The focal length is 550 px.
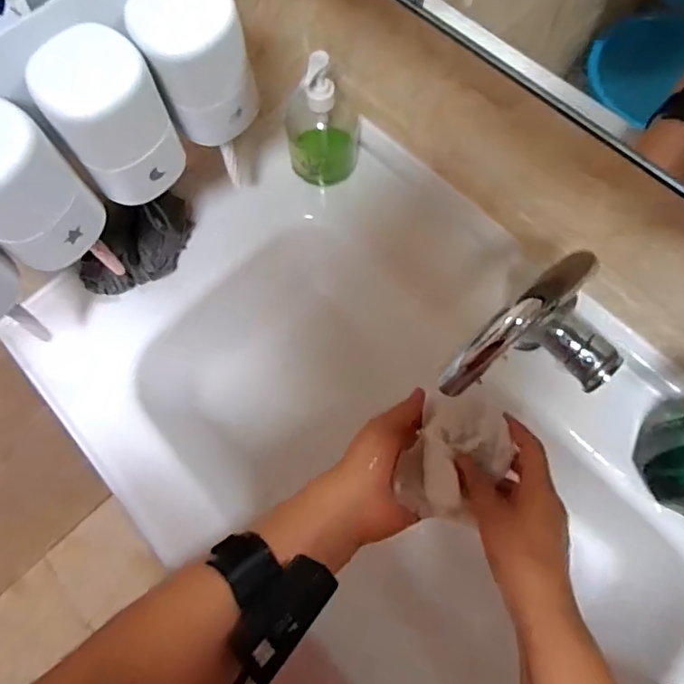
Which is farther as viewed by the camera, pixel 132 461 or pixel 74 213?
pixel 132 461

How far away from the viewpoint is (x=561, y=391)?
22.59 inches

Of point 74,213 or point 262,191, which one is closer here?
point 74,213

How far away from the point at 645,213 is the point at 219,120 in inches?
13.35

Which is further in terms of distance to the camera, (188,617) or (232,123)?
(232,123)

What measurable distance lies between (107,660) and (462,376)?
279 mm

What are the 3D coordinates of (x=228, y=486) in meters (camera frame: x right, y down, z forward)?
(-0.123, 0.150, 0.608)

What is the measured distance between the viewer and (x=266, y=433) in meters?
0.63

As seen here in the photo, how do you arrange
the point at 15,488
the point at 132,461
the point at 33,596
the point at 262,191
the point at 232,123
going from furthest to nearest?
the point at 33,596
the point at 15,488
the point at 262,191
the point at 132,461
the point at 232,123

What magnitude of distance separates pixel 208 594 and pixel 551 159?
422 millimetres

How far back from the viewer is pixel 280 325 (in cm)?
64.2

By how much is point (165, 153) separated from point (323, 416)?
1.183 ft

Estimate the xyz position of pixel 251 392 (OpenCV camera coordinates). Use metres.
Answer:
(-0.104, 0.053, 0.634)

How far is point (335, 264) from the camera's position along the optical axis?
0.63m

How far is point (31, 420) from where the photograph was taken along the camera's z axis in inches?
29.36

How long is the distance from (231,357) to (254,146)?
25.3 centimetres

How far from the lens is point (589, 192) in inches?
17.96

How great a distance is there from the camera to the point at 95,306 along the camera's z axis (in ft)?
1.91

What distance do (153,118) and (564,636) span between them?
1.416 feet

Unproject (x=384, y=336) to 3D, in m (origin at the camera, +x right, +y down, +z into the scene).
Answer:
(0.048, -0.011, 0.638)

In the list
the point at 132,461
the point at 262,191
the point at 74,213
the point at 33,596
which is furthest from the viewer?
the point at 33,596

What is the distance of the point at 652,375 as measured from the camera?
1.772ft

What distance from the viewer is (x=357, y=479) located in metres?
0.45
